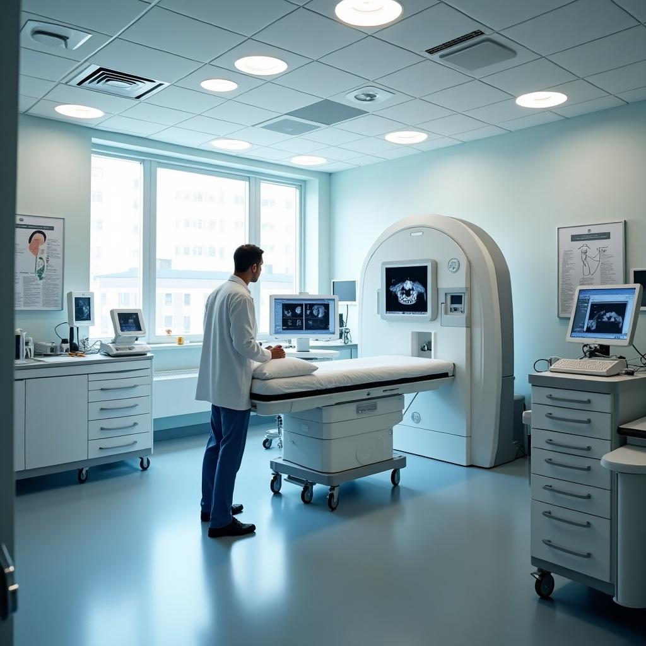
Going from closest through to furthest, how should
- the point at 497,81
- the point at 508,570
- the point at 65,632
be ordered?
the point at 65,632, the point at 508,570, the point at 497,81

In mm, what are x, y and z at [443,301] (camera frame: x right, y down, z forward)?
(986, -178, 4801)

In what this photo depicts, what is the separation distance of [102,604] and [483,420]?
3050mm

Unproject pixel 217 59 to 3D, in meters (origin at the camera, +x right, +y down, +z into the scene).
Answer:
(-0.67, -1.66, 3.71)

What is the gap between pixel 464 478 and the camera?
14.2ft

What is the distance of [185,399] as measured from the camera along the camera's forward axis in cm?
541

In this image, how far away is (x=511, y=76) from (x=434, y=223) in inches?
50.3

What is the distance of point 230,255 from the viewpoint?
257 inches

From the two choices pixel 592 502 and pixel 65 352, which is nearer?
pixel 592 502

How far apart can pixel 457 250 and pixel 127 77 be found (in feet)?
8.93

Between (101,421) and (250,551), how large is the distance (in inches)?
74.0

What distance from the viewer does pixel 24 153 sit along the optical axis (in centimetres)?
471

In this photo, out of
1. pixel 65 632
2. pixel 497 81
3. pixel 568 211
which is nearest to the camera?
pixel 65 632

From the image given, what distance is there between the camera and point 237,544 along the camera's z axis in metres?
3.14

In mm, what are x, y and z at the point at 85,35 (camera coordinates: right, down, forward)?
(-1358, -1643, 3363)

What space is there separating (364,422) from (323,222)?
3.67 metres

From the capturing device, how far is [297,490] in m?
4.05

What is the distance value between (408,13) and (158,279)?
146 inches

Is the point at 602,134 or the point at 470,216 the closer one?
the point at 602,134

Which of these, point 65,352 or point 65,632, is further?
point 65,352

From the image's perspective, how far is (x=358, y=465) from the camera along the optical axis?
12.9ft

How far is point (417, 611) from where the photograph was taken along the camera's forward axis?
246 cm

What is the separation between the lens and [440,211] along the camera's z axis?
5.92 metres
